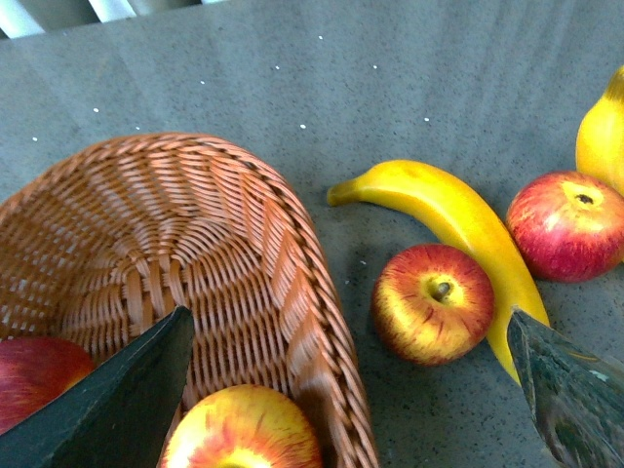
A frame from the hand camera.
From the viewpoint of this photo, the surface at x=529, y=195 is 9.7 inches away.
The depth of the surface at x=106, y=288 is 10.9 inches.
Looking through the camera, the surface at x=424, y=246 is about 9.2 inches away.
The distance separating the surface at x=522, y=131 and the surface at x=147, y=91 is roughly 14.7 inches.
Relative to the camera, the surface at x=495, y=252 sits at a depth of 9.7 inches.
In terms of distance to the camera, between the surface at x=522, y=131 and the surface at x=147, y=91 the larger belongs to the surface at x=147, y=91.
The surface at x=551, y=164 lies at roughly 12.8 inches from the camera.
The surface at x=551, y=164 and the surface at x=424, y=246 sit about 7.0 inches from each other.
